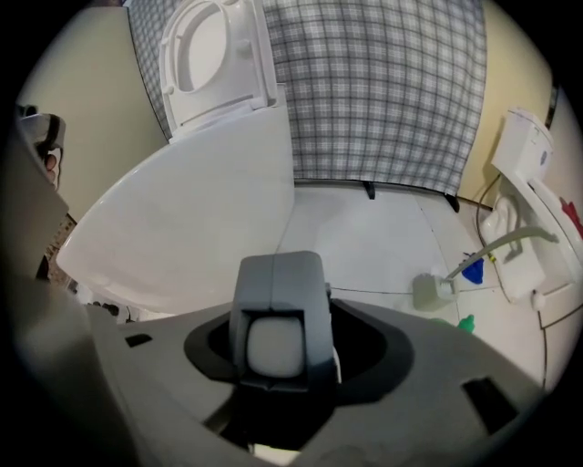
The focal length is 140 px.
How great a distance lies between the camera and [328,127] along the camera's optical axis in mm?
506

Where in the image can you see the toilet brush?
(432, 292)

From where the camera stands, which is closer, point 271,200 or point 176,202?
point 176,202

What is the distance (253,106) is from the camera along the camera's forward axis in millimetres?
258

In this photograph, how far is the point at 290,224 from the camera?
592mm

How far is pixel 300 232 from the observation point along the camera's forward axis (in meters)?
0.562

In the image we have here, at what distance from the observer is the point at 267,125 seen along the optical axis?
0.909ft

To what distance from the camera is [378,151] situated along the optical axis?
0.526m

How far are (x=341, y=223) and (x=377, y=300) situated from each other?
325 mm

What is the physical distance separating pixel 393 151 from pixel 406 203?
275 millimetres

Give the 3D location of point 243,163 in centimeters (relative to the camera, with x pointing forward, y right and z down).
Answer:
(24.5, -9.5, -13.3)

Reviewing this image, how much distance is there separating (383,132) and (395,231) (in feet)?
1.418

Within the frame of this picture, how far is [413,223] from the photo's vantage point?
20.13 inches

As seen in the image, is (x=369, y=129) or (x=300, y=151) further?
(x=300, y=151)

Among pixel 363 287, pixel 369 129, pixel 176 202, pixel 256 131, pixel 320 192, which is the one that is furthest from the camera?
pixel 320 192

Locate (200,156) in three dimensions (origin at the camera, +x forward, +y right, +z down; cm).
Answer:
(15.6, -12.7, -10.4)

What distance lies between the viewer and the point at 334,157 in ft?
1.989

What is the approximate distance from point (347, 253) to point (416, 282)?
0.269m
